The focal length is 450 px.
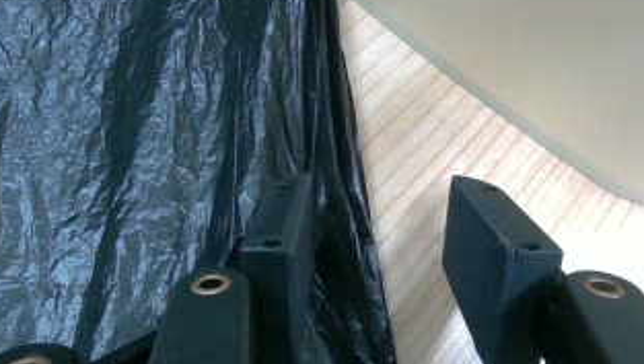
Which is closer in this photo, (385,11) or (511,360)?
(511,360)

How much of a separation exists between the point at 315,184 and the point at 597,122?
79 millimetres

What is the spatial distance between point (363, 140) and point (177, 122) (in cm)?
5.2

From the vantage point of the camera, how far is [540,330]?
0.071m

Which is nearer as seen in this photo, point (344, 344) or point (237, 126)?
point (344, 344)

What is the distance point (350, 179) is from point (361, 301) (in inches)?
1.26

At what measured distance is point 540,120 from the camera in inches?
4.86

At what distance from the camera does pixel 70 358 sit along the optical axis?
57 mm

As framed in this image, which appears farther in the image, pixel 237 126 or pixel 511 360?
pixel 237 126

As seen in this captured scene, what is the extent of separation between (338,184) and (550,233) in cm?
5.6

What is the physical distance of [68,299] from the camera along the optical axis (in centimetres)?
10.7

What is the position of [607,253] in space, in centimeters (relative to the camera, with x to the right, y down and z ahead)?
(7.3, 1.8, 10.9)

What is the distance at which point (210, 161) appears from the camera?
122mm

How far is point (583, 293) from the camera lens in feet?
0.212

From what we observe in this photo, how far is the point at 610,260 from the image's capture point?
0.108 meters

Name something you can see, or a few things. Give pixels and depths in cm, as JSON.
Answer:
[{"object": "crinkled black bag", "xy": [112, 138], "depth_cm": 12.5}]

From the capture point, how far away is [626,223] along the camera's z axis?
113mm

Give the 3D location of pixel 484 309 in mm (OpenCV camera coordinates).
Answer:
(29, 23, 78)
